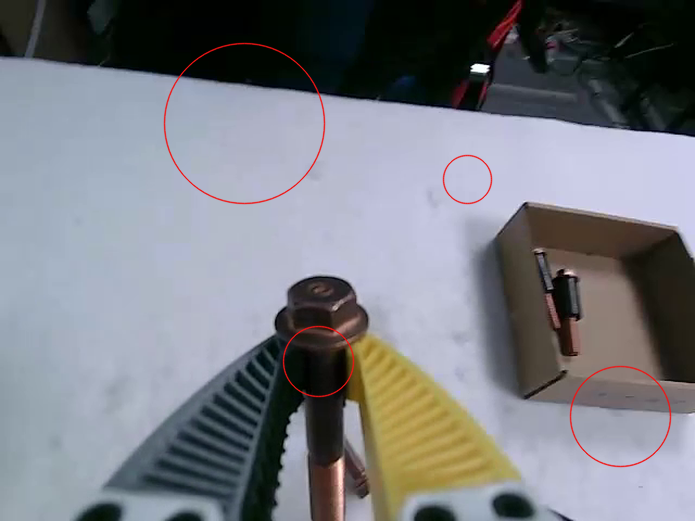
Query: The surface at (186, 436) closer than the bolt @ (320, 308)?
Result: yes
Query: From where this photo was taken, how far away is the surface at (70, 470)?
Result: 10.2in
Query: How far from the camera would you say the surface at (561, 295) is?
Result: 14.6in
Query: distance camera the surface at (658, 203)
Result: 19.2in
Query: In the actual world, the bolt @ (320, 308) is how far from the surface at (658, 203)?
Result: 19.6in
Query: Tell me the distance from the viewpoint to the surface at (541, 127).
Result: 19.5in
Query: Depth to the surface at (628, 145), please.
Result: 20.5in
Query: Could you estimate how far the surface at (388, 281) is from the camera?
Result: 14.1in
